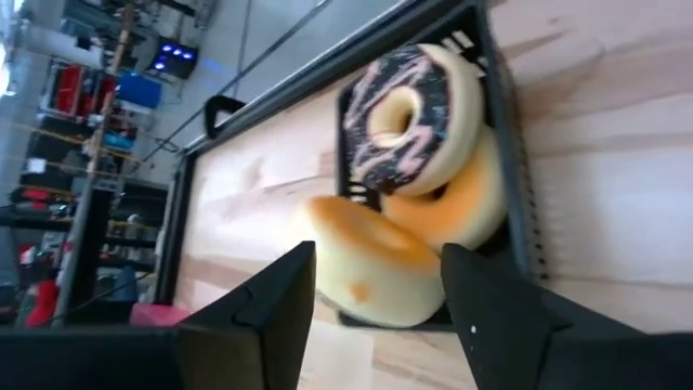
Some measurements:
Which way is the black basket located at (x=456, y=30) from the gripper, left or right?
With respect to the fingers, the black basket located at (x=456, y=30) is located on the right.
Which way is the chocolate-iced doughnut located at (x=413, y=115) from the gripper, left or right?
With respect to the fingers, the chocolate-iced doughnut located at (x=413, y=115) is located on the right.
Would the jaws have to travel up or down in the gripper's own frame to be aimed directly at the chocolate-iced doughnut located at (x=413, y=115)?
For pointing at the chocolate-iced doughnut located at (x=413, y=115), the required vertical shift in the end effector's frame is up.
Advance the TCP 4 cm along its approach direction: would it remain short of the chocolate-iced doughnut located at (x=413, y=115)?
Yes.
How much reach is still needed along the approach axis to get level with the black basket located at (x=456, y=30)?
The fingertips would draw level with the black basket located at (x=456, y=30) after a forward move of 4.2 in.
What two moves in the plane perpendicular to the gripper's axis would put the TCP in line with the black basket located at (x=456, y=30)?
To line the gripper up with the black basket located at (x=456, y=30) in its own frame, it should move 1.8 in to the right and 2.9 in up.
